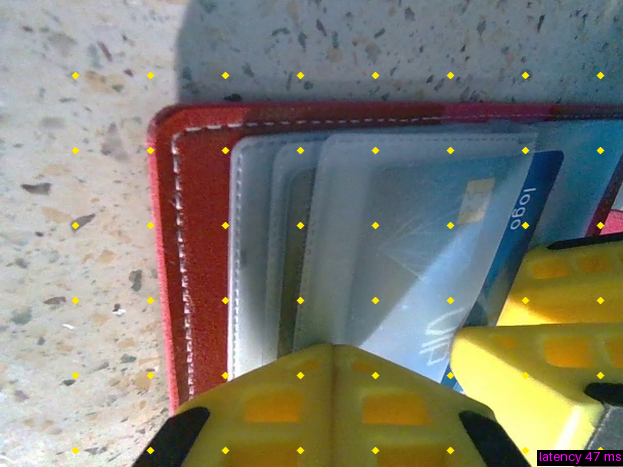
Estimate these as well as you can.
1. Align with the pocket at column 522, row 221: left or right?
Right.
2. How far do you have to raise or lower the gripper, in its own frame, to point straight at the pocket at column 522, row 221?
Up 17 millimeters.
